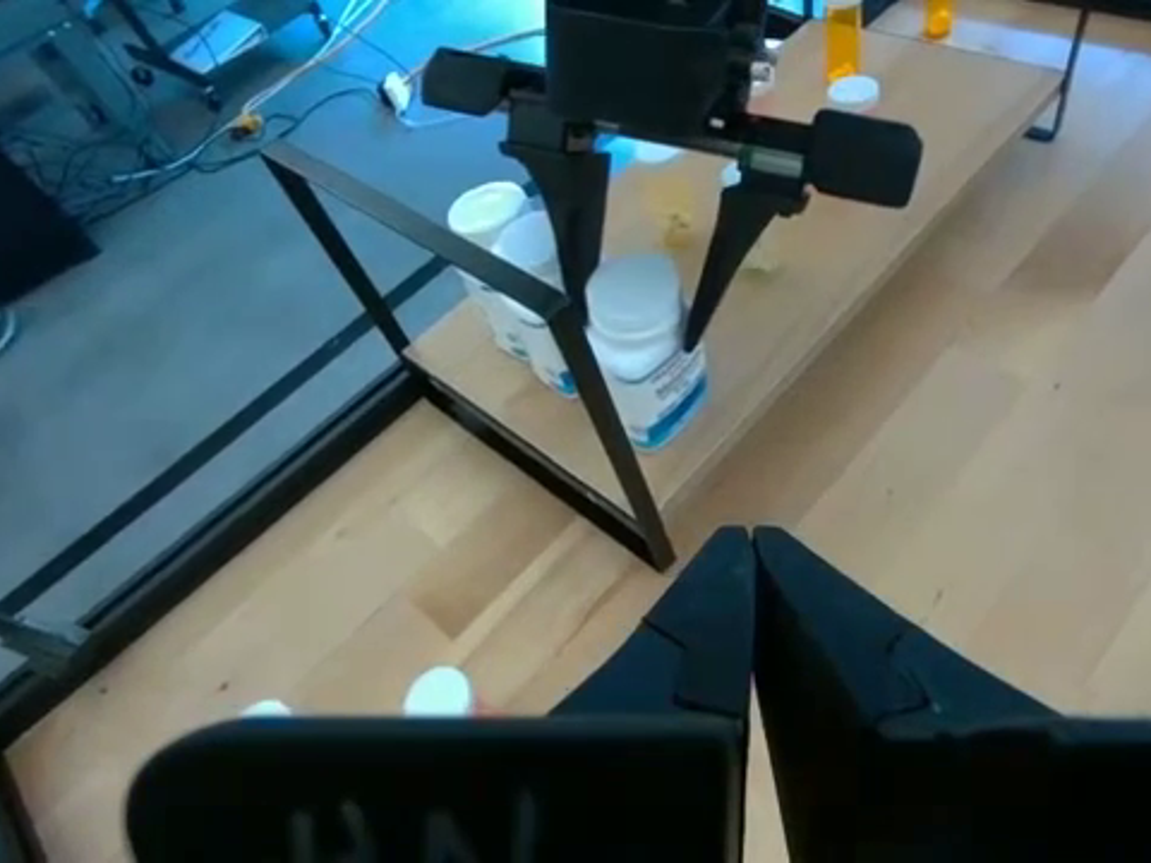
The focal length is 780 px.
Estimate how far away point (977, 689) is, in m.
0.06
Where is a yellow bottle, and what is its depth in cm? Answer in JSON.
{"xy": [838, 46], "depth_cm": 50.9}
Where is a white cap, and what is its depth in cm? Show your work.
Position in the image: (437, 696)
Endpoints: (408, 691), (471, 691)
Size in the image = 471 − 408 = 63 px
True size ≈ 2.4 cm
Depth = focal length × true size / size in the image = 780 × 2.4 / 63 = 29.7 cm
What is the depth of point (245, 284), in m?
1.86
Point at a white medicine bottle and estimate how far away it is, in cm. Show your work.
Position in the image: (655, 375)
Endpoints: (616, 257), (678, 431)
Size in the image = √((678 − 616)² + (431 − 257)²) = 185 px
True size ≈ 8.5 cm
Depth = focal length × true size / size in the image = 780 × 8.5 / 185 = 35.8 cm
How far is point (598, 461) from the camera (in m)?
0.37
